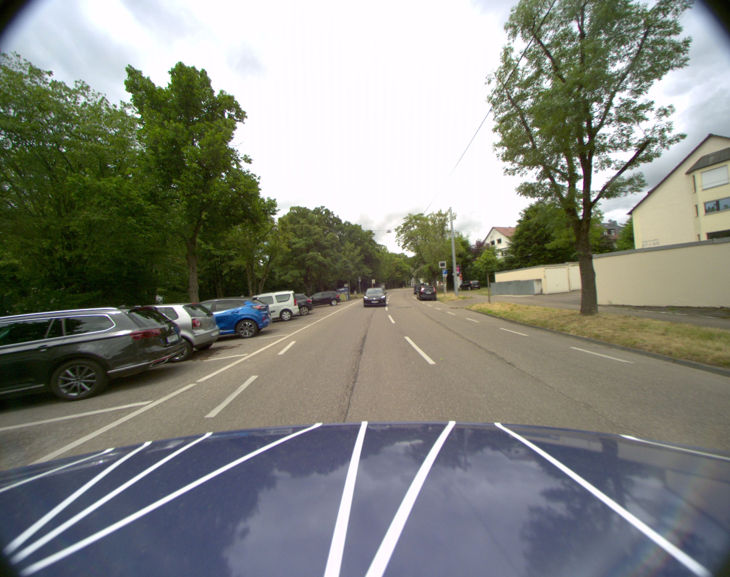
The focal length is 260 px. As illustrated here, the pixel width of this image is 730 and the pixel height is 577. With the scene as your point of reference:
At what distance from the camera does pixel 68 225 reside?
1087 centimetres

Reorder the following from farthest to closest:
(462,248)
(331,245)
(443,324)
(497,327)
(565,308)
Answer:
(462,248) > (331,245) > (565,308) > (443,324) > (497,327)

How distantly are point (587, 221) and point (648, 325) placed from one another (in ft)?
11.1

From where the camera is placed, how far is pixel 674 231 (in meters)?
25.3

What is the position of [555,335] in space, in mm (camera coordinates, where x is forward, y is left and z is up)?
(8099, -5996, -1478)

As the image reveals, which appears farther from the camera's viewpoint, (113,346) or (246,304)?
(246,304)

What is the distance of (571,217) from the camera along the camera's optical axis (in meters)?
8.64

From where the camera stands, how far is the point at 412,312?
16.2 metres

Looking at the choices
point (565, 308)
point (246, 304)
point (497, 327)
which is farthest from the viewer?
point (565, 308)

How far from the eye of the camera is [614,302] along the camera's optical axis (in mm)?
12096

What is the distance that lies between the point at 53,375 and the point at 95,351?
2.41ft

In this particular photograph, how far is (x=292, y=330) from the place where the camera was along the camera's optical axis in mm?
10856

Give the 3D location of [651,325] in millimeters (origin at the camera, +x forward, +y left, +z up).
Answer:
(7293, -8094, -1047)

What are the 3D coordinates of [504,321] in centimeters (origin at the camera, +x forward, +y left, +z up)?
(1146, -620, -145)

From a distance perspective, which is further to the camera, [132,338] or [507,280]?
[507,280]

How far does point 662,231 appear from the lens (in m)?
26.0

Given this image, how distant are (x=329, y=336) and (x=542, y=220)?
8276 mm

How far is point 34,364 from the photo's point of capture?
3.89m

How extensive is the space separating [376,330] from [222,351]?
515 centimetres

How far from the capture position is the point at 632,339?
6.23 metres

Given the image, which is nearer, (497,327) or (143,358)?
(143,358)

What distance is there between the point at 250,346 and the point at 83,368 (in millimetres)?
4069

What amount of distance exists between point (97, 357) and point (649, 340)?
438 inches
